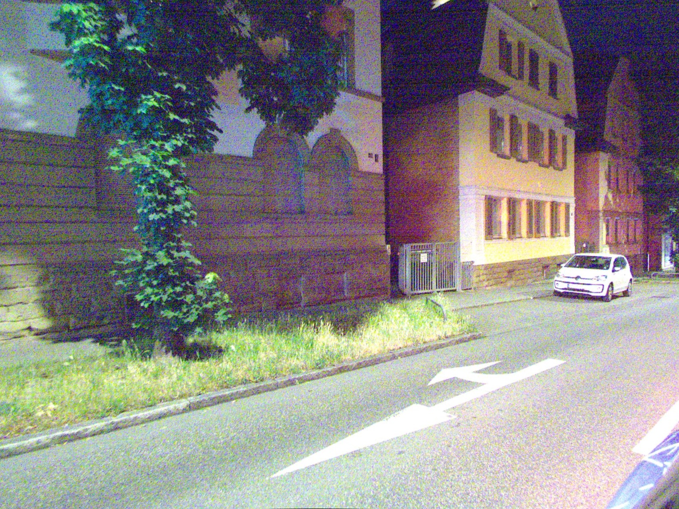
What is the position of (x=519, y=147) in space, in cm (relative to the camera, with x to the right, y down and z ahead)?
(694, -397, 1663)

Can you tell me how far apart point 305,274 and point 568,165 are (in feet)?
52.9

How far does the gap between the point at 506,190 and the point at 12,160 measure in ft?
49.6

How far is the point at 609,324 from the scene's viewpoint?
9.19 meters

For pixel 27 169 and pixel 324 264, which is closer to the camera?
pixel 27 169

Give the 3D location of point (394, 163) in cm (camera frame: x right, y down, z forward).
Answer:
(225, -360, 1736)

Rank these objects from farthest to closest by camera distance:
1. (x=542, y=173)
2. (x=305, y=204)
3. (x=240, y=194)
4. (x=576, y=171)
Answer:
(x=576, y=171) → (x=542, y=173) → (x=305, y=204) → (x=240, y=194)

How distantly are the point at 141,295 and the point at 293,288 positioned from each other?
16.3 ft

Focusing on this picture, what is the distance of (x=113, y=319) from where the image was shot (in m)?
6.85

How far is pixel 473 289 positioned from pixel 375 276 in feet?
16.2

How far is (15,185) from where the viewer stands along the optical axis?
5935 mm

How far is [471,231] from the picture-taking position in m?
15.1

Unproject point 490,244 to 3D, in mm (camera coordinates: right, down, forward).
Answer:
(5438, -371, 15529)

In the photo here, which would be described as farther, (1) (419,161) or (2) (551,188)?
(2) (551,188)

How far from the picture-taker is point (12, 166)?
232 inches

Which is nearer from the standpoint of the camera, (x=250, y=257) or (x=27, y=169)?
(x=27, y=169)

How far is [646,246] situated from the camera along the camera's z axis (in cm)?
3004

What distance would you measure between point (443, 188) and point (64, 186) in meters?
12.5

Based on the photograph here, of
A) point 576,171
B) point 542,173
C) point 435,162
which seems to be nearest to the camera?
point 435,162

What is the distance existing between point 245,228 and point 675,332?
8.42 meters

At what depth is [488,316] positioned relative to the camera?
9.77 meters

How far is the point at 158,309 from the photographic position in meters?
4.62

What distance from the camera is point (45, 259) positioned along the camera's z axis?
6.22 metres
